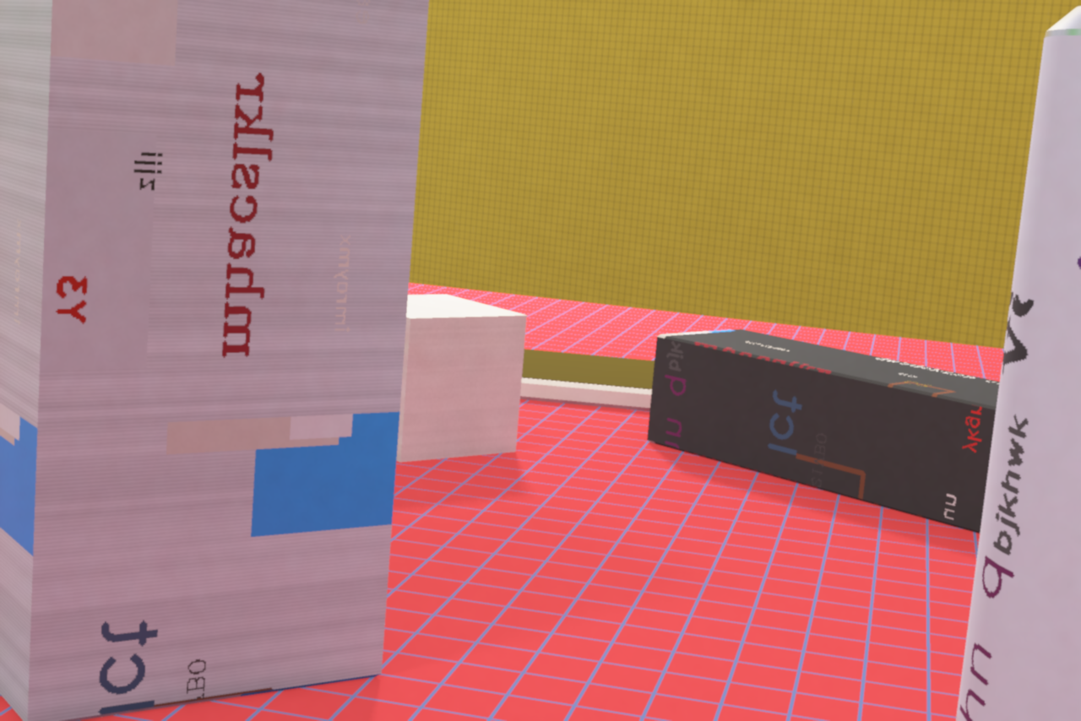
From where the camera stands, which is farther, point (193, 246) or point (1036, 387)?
point (193, 246)

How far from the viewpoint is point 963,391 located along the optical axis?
49.0cm

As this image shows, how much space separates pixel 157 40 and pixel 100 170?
2.4cm

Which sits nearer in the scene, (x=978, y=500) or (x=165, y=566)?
(x=165, y=566)

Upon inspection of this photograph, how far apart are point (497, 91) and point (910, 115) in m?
1.21

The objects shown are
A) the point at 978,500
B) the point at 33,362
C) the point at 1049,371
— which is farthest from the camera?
the point at 978,500

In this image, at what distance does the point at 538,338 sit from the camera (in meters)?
0.77

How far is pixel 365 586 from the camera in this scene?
31.6cm

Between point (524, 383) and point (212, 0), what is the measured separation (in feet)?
1.14

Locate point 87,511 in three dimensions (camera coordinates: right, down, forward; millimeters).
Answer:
(-77, 26, 282)

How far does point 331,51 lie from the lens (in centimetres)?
29.2

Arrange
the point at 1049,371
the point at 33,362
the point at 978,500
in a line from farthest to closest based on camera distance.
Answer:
the point at 978,500 > the point at 33,362 > the point at 1049,371

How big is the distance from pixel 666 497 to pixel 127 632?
0.733 ft

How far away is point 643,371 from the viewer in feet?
2.14

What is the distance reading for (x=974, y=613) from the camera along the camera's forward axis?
275 millimetres

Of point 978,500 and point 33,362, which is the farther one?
point 978,500

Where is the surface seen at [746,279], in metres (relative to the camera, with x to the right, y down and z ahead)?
(0.510, -0.202, 4.133)

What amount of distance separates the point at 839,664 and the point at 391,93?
0.15 metres

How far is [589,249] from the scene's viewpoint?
4402 mm

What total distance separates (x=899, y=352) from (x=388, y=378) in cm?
55.4

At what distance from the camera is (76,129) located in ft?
0.88

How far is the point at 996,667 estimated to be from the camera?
0.869ft

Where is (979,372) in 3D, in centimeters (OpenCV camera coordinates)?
(20.6, 0.6, 78.0)
